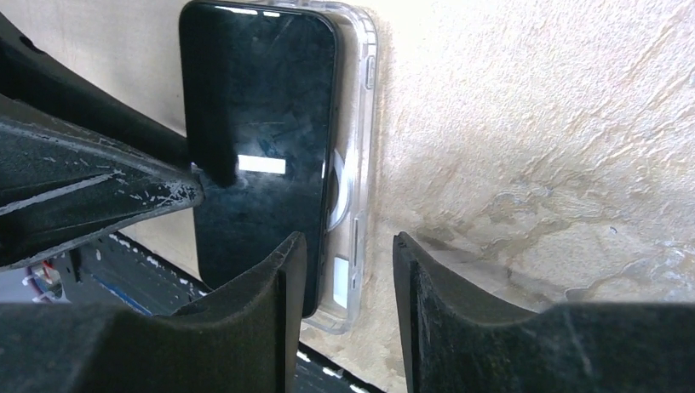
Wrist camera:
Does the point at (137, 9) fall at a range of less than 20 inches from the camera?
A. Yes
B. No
A.
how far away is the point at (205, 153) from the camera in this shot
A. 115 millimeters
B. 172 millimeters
B.
